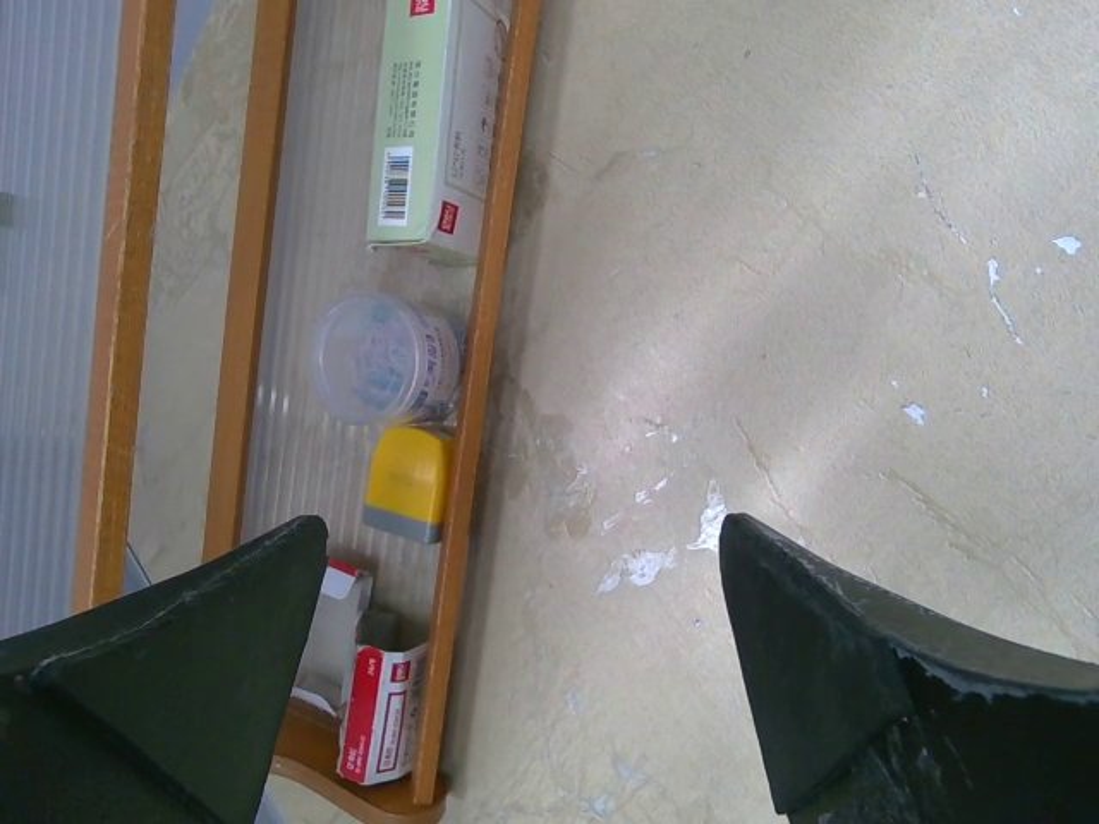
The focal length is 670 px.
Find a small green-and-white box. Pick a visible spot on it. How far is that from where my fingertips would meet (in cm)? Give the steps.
Where the fingertips would meet: pixel (521, 530), depth ≈ 14.8 cm
Small green-and-white box: pixel (443, 43), depth ≈ 26.7 cm
Forward = object depth - fingertip depth = 26.7 - 14.8 = 11.9 cm
Right of the fingertips ≈ -3.8 cm
Down from the fingertips ≈ -17.5 cm
Total distance = sqrt(forward^2 + right^2 + down^2) = sqrt(11.9^2 + (-3.8)^2 + (-17.5)^2) = 21.5 cm
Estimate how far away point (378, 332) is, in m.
0.303
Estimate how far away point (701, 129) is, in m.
0.276
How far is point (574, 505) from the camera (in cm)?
30.5
